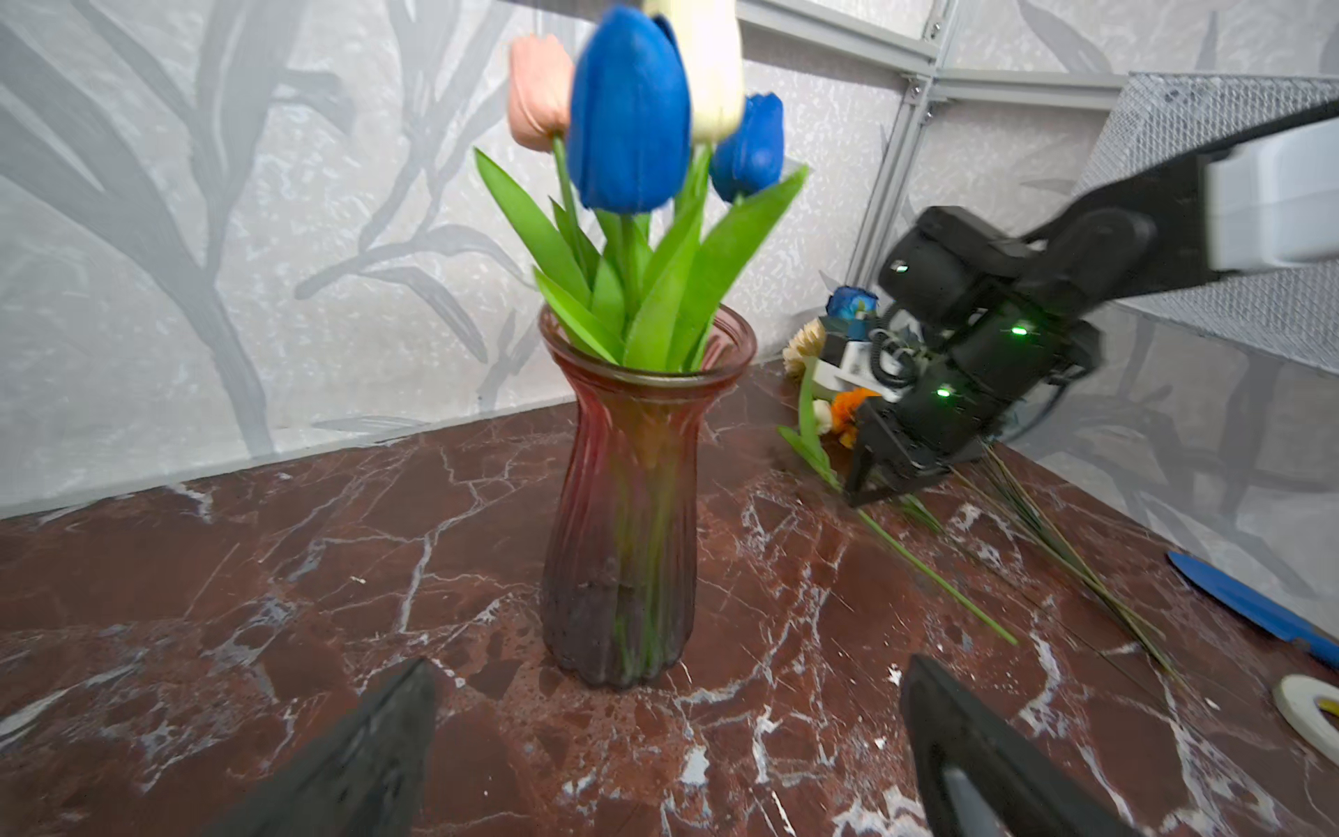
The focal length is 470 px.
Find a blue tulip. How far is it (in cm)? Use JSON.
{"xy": [630, 149], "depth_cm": 11.8}
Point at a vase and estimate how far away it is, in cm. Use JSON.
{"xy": [621, 562], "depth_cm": 25.1}
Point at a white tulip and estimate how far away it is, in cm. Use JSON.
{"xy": [722, 100], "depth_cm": 13.6}
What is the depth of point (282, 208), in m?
0.375
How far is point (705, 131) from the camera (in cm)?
13.8
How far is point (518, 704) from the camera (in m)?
0.285
